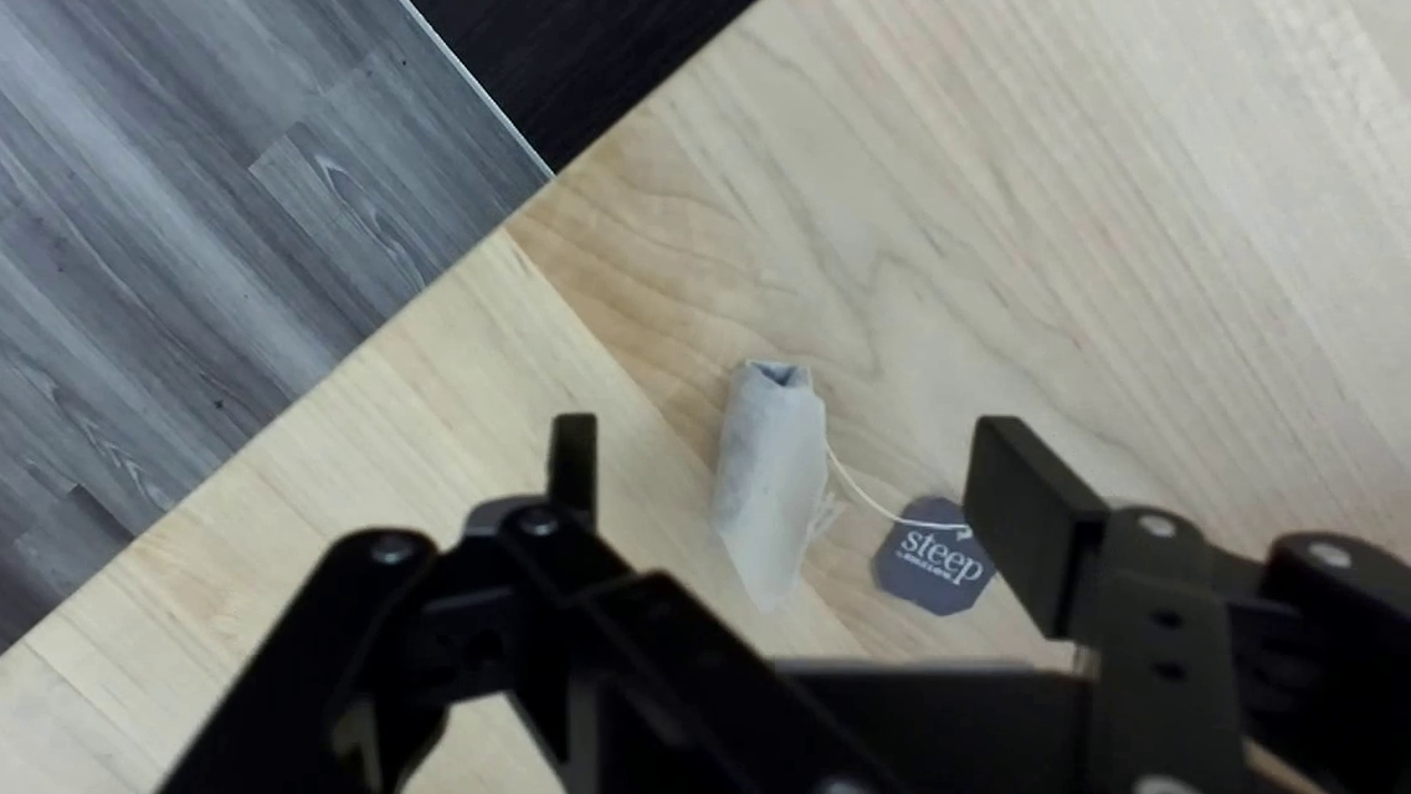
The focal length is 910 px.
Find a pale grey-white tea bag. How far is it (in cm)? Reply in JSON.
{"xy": [770, 492], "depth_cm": 19.5}
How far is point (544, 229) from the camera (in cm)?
20.9
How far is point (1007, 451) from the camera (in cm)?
14.9
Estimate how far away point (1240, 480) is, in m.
0.218
